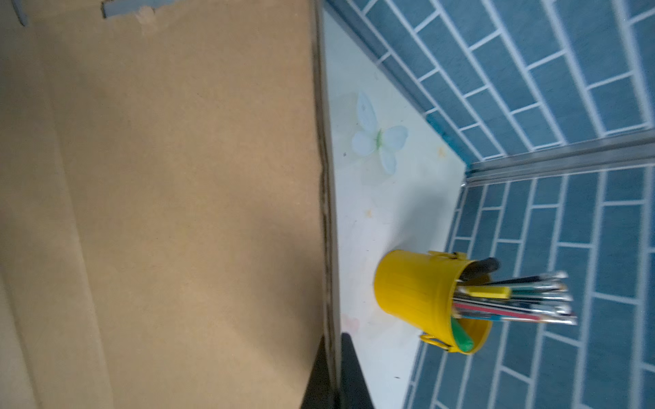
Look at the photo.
- How much farther than the yellow pencil cup at (418, 290) is the surface at (359, 141) from the camera?
a. 1 inch
b. 5 inches
c. 3 inches
d. 2 inches
- d.
- the surface at (527, 252) or the surface at (62, 247) nearer to camera
a. the surface at (62, 247)
b. the surface at (527, 252)
- a.
- farther from camera: the surface at (369, 116) or the surface at (68, 262)?
a. the surface at (68, 262)
b. the surface at (369, 116)
- b.
- Say whether the surface at (60, 235) is located less than 11 inches from the camera that shot this.
a. Yes
b. No
- a.
- Let me know whether the surface at (569, 242) is farther from the camera than 9 inches.
a. Yes
b. No
- a.
